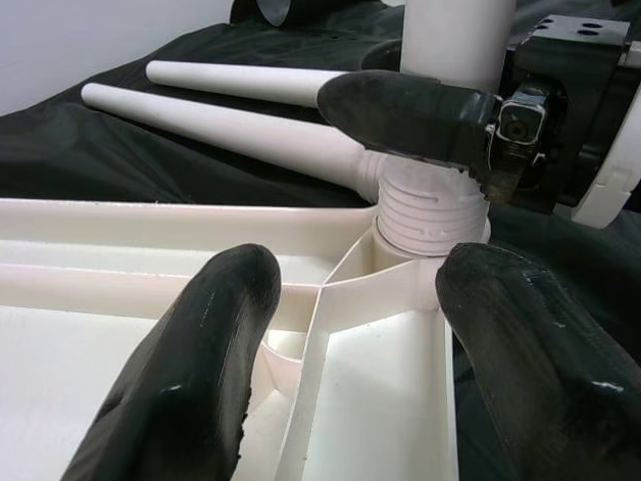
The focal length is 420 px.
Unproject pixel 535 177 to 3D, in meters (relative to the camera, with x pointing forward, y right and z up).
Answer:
(0.132, 0.070, 0.021)

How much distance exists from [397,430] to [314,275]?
0.302ft

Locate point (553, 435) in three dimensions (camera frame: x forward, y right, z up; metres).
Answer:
(0.059, 0.034, -0.029)

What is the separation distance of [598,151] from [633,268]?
0.488ft

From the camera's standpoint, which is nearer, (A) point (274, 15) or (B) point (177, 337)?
(B) point (177, 337)

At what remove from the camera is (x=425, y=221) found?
0.176m

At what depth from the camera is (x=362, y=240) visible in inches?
8.04

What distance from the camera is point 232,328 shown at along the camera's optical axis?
68mm

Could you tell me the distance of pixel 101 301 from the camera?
223mm

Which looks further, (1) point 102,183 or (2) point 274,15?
(2) point 274,15

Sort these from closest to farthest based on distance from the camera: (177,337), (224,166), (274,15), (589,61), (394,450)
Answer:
(177,337), (589,61), (394,450), (224,166), (274,15)

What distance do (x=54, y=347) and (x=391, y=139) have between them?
202 millimetres

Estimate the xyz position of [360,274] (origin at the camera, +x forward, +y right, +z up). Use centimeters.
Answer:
(20.5, 2.0, -1.7)

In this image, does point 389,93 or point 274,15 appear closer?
point 389,93

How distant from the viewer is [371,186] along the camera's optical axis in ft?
0.881

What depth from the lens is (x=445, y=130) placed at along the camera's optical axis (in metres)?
0.134

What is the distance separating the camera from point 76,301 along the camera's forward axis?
22.7 centimetres

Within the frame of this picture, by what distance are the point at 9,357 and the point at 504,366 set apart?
0.810ft

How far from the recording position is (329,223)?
0.219 m

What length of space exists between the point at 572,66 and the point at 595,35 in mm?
14

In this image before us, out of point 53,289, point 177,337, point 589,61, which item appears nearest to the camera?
point 177,337

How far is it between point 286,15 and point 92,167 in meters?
0.437

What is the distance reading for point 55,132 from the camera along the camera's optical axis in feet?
1.424
